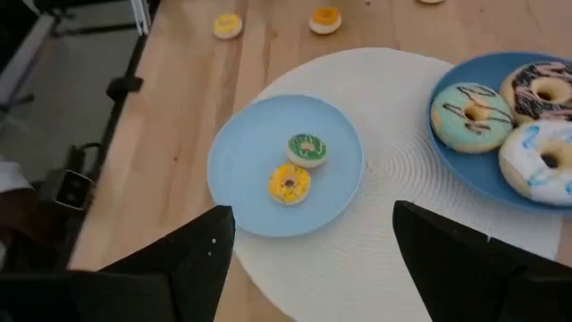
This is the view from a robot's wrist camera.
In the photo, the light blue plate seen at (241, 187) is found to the left of the gripper.
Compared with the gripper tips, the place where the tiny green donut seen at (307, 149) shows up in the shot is higher.
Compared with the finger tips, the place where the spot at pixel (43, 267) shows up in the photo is lower.
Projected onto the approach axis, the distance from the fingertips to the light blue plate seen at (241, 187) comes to 9 in.
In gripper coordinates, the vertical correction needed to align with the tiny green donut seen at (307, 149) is 2 in down.
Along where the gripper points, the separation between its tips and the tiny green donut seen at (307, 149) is 8 in.
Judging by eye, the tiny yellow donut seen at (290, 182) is 13 in from the camera.
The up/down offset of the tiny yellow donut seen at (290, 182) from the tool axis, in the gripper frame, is 3 in down.
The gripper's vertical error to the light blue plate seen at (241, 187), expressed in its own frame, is 4 in down.
